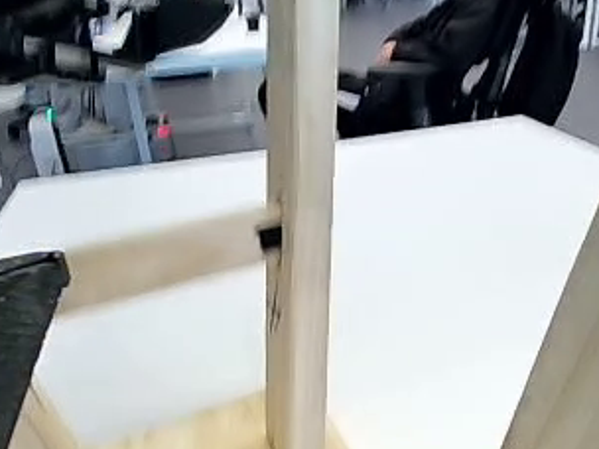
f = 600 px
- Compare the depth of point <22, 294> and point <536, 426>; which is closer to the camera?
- point <22, 294>
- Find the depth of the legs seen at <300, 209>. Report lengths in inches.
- ~8.9 inches
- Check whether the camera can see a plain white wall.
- nope
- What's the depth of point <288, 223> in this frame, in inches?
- ~9.1 inches
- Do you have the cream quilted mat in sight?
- nope
